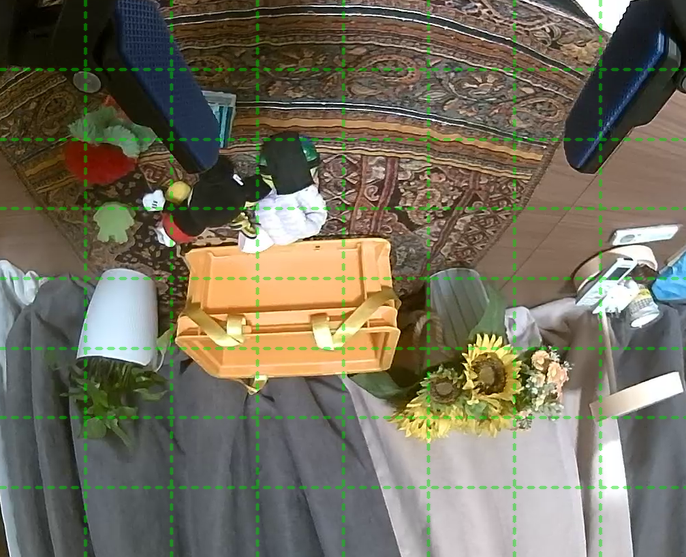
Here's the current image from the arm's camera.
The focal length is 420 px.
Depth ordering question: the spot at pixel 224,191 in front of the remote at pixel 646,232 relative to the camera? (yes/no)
yes

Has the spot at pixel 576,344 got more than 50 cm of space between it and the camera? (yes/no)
yes

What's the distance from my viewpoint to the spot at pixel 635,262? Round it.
roughly 60 cm

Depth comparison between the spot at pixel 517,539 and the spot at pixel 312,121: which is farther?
the spot at pixel 517,539

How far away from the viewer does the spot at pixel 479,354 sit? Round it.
roughly 52 cm

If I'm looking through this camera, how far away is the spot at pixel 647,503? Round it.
roughly 61 cm

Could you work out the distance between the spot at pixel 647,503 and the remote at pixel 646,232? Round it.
roughly 57 cm

